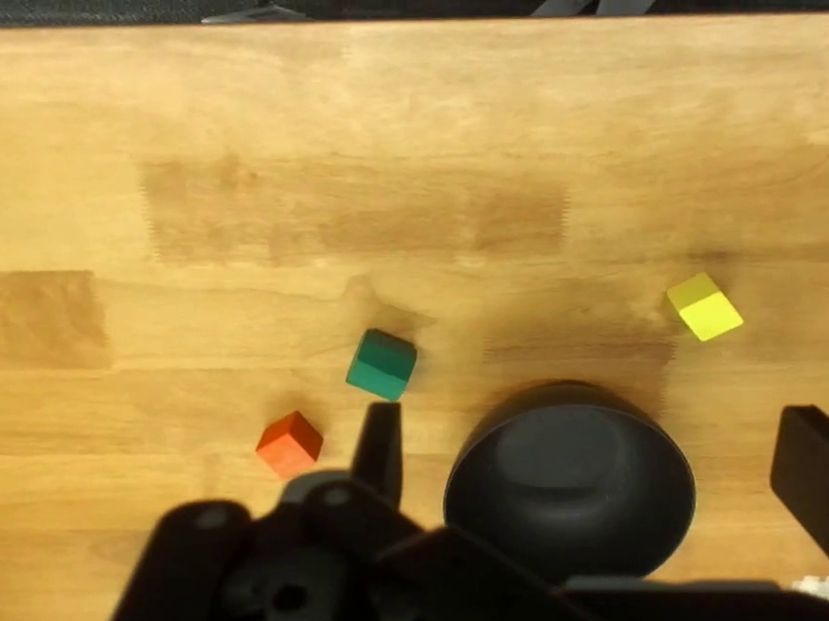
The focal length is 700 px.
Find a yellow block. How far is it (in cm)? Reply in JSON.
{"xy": [705, 306], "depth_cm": 44.1}
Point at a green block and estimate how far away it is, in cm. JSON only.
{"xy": [383, 365], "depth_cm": 46.3}
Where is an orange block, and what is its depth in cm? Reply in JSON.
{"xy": [290, 445], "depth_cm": 50.3}
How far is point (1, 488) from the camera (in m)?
0.567
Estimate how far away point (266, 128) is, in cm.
42.8
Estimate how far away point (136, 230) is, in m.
0.460
